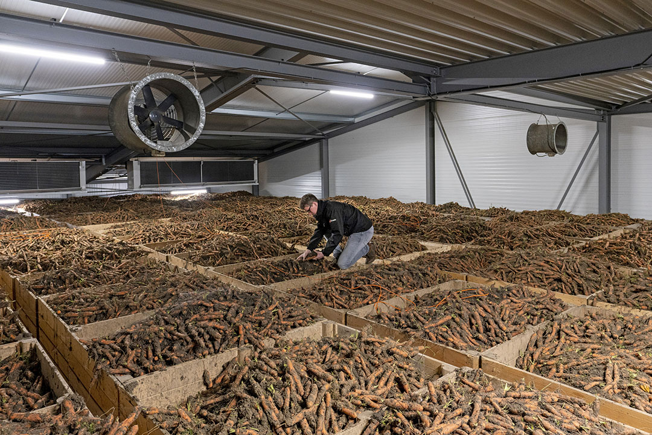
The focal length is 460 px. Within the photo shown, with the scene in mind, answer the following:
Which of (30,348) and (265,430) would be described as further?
(30,348)

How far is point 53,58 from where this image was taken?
7.76 m

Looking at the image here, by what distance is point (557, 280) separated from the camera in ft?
17.5

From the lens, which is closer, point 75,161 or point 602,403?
point 602,403

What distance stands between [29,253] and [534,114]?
11.9 m

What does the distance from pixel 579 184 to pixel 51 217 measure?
540 inches

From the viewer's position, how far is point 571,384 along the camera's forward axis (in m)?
3.32

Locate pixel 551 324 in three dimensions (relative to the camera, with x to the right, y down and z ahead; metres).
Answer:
(2.05, 0.97, 4.15)

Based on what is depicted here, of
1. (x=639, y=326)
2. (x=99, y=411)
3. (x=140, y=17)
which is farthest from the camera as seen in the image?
(x=140, y=17)

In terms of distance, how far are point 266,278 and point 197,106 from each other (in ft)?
7.38

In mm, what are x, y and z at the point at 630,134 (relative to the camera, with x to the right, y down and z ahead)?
(7637, -2081, 11461)

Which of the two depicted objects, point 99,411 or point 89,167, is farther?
point 89,167

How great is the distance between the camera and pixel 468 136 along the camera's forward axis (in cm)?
1398

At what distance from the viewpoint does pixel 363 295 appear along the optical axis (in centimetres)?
493

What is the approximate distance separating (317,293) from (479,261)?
271cm

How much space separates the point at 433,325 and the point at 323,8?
12.2ft

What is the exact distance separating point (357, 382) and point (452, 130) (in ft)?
41.2

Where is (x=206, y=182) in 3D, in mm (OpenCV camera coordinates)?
(-4418, -1309, 16938)

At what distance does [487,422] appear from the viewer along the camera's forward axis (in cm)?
264

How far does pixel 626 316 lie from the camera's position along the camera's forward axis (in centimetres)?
431

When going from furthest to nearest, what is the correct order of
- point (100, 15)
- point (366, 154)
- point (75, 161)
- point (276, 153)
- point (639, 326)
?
point (276, 153), point (366, 154), point (75, 161), point (100, 15), point (639, 326)

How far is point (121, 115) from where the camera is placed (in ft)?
15.0

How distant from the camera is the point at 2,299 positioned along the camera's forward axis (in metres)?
4.70
